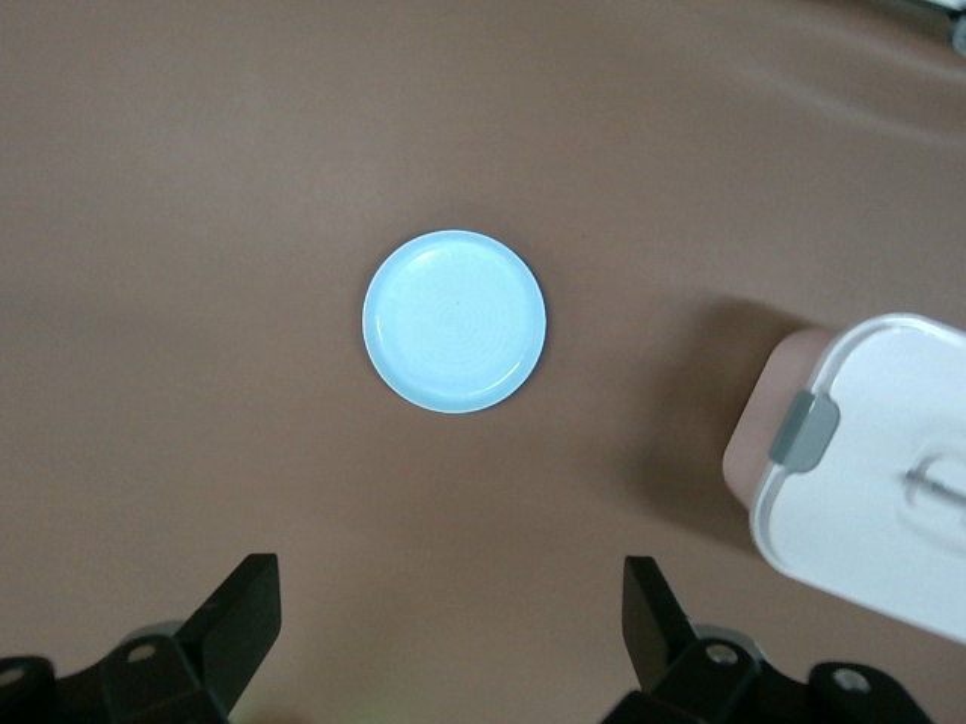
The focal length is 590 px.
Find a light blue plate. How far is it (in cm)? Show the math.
Location: (455, 312)
Edge pixels: (364, 322), (545, 322)
Apparent size = 545 − 364 = 181 px
Physical size ≈ 18.5 cm
Depth = focal length × physical size ÷ apparent size = 590 × 18.5 ÷ 181 = 60.3 cm
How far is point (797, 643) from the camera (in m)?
0.67
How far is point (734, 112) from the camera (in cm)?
57.8
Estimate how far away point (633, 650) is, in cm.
13.8
